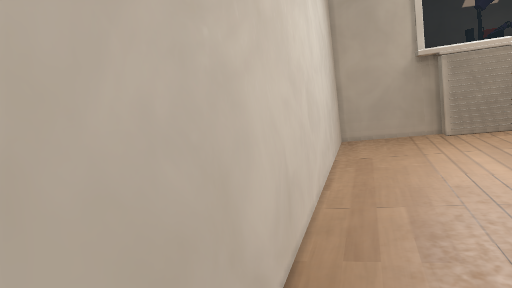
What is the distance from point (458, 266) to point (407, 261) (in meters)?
0.153

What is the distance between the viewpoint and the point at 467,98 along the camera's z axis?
3.369 m

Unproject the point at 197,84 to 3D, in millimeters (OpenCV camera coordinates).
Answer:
(-114, -116, 697)

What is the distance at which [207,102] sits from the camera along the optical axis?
2.408 ft

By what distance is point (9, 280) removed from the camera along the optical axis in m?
0.315

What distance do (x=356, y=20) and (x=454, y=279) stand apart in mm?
3142

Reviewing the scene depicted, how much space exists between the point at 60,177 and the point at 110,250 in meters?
0.116

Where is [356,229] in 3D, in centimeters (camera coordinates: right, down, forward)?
(43.6, 37.1, 155.3)

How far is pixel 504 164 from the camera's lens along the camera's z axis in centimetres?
225.2

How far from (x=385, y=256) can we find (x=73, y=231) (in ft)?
3.798

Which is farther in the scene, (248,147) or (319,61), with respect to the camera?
(319,61)

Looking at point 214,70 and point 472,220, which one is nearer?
point 214,70

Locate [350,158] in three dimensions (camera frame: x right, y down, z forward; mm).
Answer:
(799, 123, 3030)

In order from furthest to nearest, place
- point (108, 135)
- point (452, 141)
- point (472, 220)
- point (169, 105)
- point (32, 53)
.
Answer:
point (452, 141)
point (472, 220)
point (169, 105)
point (108, 135)
point (32, 53)

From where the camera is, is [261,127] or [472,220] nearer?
[261,127]

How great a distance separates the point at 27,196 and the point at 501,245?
1446mm

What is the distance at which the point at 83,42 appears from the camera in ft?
1.384

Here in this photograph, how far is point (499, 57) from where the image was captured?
324.1cm

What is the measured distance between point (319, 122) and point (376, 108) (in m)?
1.697

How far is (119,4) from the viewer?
0.491 metres

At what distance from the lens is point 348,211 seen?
1.783 m

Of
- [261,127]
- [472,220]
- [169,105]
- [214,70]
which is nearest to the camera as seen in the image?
[169,105]

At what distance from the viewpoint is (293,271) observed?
1263 millimetres
